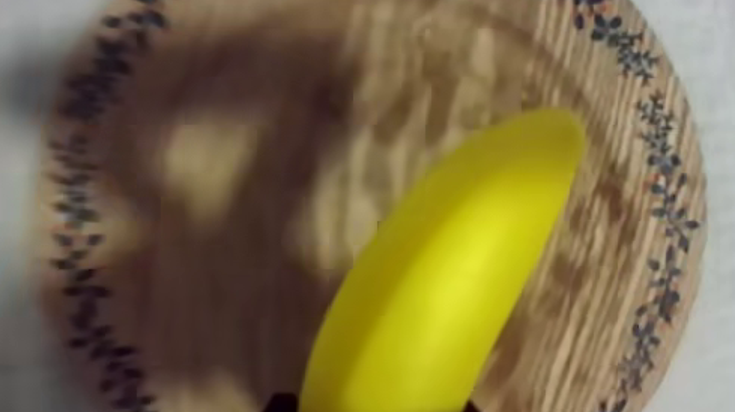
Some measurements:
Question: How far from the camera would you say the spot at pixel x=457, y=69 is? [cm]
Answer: Somewhere near 27.5 centimeters.

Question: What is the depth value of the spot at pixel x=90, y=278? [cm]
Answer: 25.4 centimeters.

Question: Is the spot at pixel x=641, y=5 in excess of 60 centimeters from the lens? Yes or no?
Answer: No

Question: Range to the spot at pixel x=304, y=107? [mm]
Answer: It's roughly 269 millimeters from the lens.

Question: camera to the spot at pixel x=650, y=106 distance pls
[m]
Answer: The camera is 0.273 meters from the spot at pixel x=650, y=106.

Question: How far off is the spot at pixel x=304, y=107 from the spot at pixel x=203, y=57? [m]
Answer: The distance is about 0.053 meters.

